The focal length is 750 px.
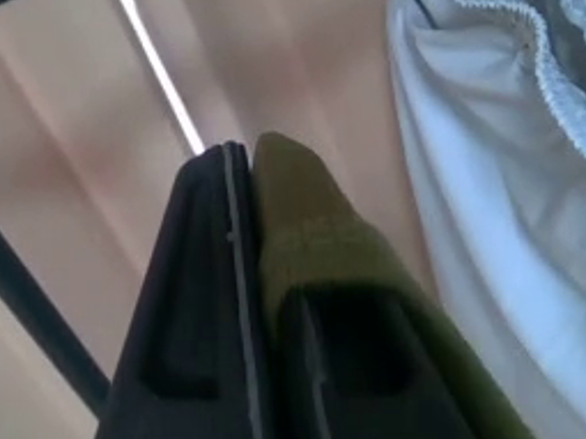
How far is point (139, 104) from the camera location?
0.69 meters

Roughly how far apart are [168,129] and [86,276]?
209mm

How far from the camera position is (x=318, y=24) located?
0.66 metres

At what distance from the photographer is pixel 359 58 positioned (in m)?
0.69

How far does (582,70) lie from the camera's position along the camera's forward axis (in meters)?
0.39

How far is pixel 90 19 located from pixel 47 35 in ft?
0.14

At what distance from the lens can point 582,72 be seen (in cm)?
39.2

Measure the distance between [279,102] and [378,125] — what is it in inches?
4.05

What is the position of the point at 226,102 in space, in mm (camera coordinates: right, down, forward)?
(-64, -110, 699)

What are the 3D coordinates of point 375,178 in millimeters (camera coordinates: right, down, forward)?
(81, -43, 790)

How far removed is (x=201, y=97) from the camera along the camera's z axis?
27.17 inches

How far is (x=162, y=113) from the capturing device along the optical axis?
698 millimetres

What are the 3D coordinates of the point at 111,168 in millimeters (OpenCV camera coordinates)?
(-182, -50, 729)

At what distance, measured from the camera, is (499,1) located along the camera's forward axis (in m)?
0.40

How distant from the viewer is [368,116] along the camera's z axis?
73.6 cm

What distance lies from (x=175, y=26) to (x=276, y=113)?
0.432 ft
